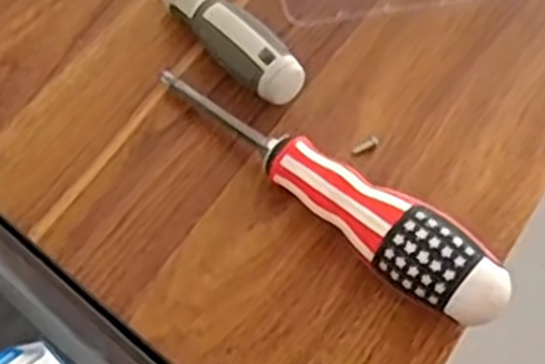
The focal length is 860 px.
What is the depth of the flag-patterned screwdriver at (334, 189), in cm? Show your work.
Edges: (162, 81), (512, 291)
True size across the view ≈ 17.5 cm
Size in pixels = √((512 - 162)² + (291 - 81)²) = 408 px
Distance from the camera = focal length × true size / size in pixels = 860 × 17.5 / 408 = 36.9 cm
